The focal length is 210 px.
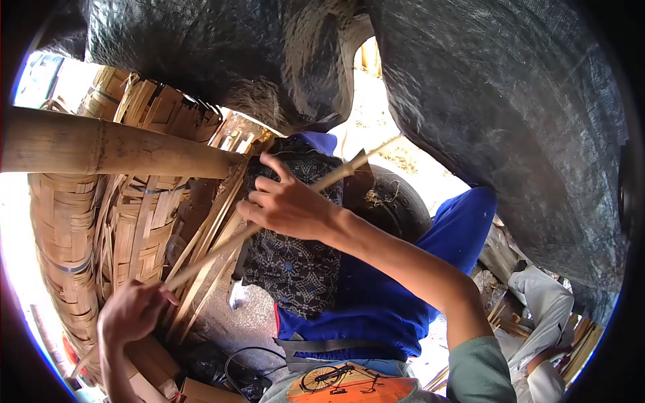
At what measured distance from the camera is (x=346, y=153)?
1101mm

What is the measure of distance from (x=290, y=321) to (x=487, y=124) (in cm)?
54.8

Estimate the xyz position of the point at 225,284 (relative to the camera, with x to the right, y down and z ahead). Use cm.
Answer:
(-30.0, 29.5, 56.8)

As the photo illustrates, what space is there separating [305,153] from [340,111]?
31.5 cm

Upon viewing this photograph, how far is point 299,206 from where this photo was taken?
25.4 centimetres

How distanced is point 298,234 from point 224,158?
13.03 inches

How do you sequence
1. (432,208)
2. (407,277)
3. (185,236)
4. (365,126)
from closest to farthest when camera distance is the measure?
(407,277) → (185,236) → (432,208) → (365,126)

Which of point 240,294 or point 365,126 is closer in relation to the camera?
point 240,294

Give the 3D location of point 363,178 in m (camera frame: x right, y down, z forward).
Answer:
(0.139, -0.045, 0.632)

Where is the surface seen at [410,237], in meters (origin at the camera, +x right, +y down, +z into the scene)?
(0.321, 0.155, 0.658)

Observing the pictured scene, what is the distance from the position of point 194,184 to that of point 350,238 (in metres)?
0.606

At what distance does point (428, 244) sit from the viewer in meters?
0.412

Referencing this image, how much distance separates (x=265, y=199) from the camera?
0.255 meters

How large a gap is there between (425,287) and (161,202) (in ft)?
1.996

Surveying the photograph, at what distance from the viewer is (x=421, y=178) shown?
963 mm

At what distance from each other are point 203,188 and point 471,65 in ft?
2.485

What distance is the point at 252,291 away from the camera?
547 millimetres

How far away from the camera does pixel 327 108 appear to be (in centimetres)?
61.5

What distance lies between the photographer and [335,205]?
274mm

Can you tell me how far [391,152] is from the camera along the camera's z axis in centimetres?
95.4

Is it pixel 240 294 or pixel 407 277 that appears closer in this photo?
pixel 407 277

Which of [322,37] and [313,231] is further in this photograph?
[322,37]

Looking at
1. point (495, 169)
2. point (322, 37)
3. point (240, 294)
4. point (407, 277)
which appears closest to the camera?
point (407, 277)
